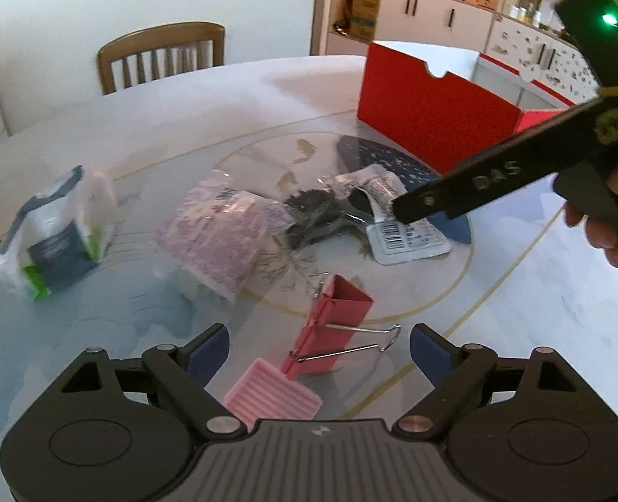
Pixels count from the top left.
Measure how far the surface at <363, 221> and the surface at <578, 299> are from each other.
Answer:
221 mm
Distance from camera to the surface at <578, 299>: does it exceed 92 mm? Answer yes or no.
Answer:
yes
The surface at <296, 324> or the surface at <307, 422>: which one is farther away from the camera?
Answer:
the surface at <296, 324>
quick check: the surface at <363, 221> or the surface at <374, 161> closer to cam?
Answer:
the surface at <363, 221>
